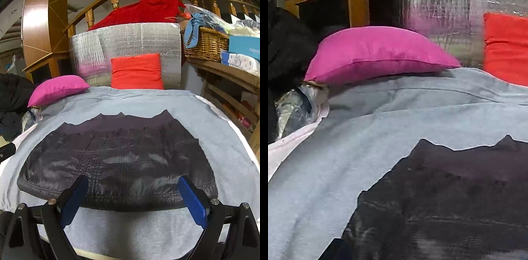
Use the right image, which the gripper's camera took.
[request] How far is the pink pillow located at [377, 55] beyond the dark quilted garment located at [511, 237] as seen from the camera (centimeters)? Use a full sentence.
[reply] The offset in depth of the pink pillow located at [377, 55] relative to the dark quilted garment located at [511, 237] is 35.0cm.
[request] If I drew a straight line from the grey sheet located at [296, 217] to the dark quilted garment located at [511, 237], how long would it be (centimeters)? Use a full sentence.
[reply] The real-world distance between the grey sheet located at [296, 217] and the dark quilted garment located at [511, 237] is approximately 31.0cm.
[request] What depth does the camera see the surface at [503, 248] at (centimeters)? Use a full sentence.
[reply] From the viewpoint of this photo, the surface at [503, 248] is 23.2cm away.
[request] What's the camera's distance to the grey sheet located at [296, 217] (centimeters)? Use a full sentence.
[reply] The camera is separated from the grey sheet located at [296, 217] by 35.1cm.
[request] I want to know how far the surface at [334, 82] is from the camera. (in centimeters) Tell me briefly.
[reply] The camera is separated from the surface at [334, 82] by 62.0cm.
